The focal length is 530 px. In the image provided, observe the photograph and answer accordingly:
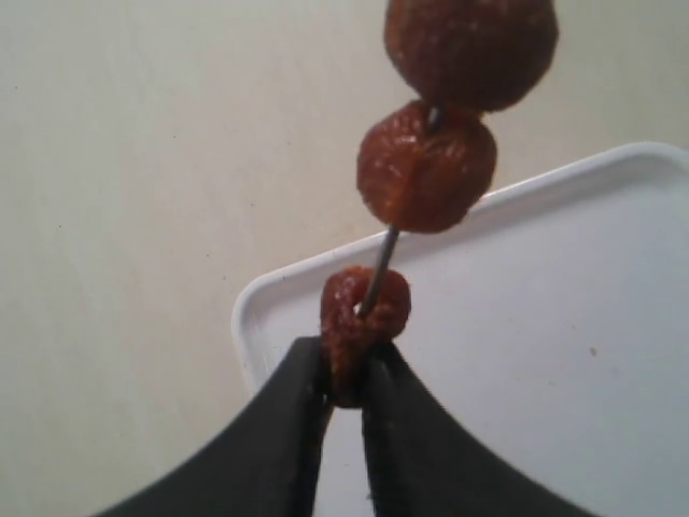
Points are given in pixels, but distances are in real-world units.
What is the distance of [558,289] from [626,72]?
113 millimetres

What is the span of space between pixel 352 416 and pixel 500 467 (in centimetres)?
24.3

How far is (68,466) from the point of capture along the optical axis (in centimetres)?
35.8

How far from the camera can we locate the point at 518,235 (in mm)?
278

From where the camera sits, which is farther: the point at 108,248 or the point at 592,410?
the point at 108,248

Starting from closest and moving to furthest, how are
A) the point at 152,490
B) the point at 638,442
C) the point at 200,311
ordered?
the point at 152,490
the point at 638,442
the point at 200,311

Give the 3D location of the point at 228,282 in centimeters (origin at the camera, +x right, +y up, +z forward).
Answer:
(-7.1, -3.0, 32.7)

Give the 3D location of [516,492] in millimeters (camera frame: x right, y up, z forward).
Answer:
(21, -31, 63)

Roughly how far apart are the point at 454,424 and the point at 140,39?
1.135 feet

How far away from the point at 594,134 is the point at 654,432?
0.486 ft

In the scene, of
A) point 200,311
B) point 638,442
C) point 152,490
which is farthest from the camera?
point 200,311

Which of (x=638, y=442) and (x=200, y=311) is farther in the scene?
(x=200, y=311)

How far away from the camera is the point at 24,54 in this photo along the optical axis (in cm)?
37.9

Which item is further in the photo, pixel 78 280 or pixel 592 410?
pixel 78 280

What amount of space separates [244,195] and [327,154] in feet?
0.191

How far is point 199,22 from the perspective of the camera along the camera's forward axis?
0.339 m

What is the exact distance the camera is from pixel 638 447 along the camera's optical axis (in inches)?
10.21

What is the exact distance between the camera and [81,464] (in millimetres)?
355

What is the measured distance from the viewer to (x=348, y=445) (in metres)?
0.301

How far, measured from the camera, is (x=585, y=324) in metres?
0.268

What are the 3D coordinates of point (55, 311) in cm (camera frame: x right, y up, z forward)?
(-19.6, -5.3, 36.5)

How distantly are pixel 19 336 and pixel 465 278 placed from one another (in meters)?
0.307

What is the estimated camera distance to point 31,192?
1.226 feet
